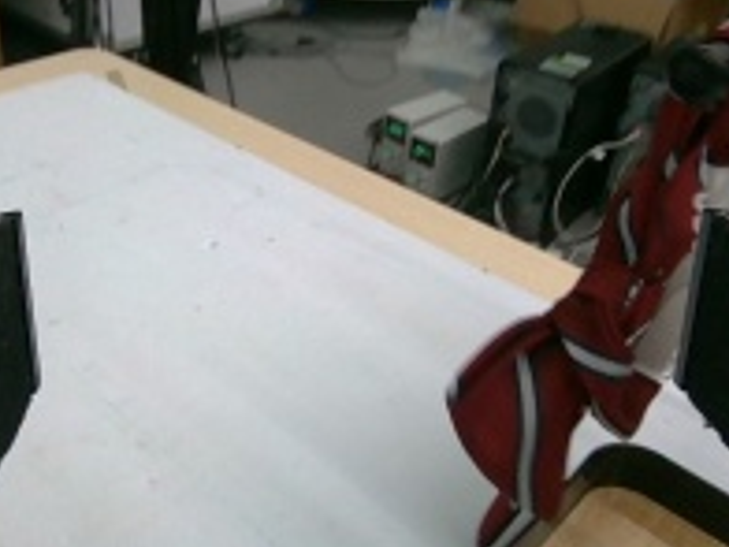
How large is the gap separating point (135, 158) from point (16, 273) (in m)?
0.452

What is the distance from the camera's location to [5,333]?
0.089 meters

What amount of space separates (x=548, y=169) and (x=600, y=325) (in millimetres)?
1434

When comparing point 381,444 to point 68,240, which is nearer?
point 381,444

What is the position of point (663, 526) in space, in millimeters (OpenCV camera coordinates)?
(105, 89, 306)

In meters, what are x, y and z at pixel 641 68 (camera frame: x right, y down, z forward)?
(0.552, -0.414, 1.674)

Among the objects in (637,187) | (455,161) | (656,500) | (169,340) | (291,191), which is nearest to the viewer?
(637,187)

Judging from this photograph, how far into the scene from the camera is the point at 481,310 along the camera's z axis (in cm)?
41.8

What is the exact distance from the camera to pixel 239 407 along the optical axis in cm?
34.6

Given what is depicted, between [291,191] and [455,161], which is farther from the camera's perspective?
[455,161]

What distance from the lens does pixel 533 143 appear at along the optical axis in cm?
159.5

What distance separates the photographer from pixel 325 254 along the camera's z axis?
0.448 m

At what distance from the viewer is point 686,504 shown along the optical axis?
0.306 metres

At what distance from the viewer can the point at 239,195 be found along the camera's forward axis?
0.494 meters

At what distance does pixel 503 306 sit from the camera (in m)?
0.421

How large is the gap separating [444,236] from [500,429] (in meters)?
0.286

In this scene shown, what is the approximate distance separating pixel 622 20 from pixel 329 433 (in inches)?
87.99

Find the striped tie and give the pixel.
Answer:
(582,336)
